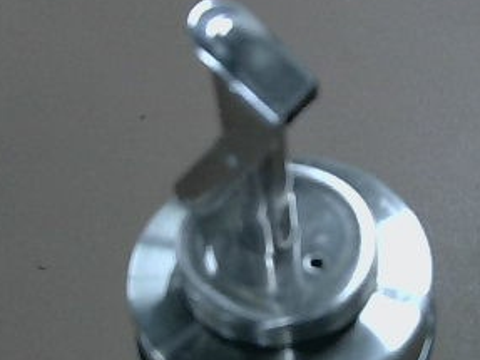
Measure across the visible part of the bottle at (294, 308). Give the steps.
Physical span ≈ 4.7 cm
Endpoints: (131, 308), (432, 308)
Span in the image = 432 - 131 = 301 px
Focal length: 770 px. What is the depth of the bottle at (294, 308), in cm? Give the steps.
Depth = focal length * physical span / span in the image = 770 * 4.7 / 301 = 12.0 cm
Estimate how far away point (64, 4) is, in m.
0.447
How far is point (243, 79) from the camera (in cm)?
9.3
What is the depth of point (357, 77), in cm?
39.7
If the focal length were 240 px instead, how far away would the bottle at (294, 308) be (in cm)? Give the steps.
Depth = focal length * physical span / span in the image = 240 * 4.7 / 301 = 3.7 cm
